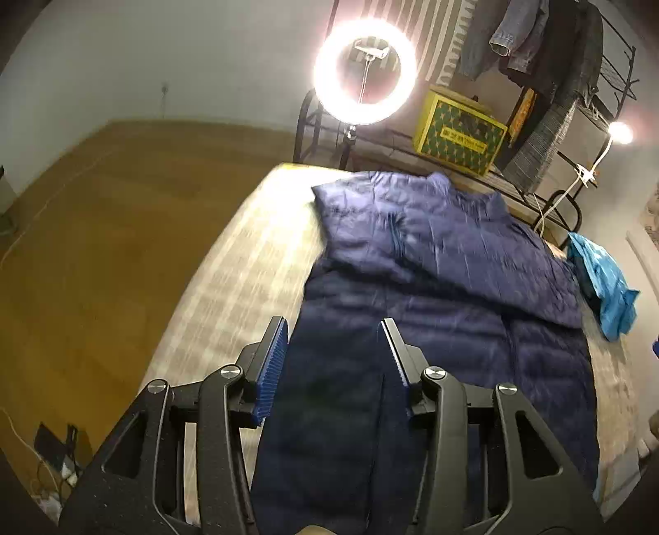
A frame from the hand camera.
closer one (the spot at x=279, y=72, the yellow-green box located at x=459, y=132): yellow-green box located at x=459, y=132
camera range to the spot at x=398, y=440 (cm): 20.5
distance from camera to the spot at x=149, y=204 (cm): 82.4
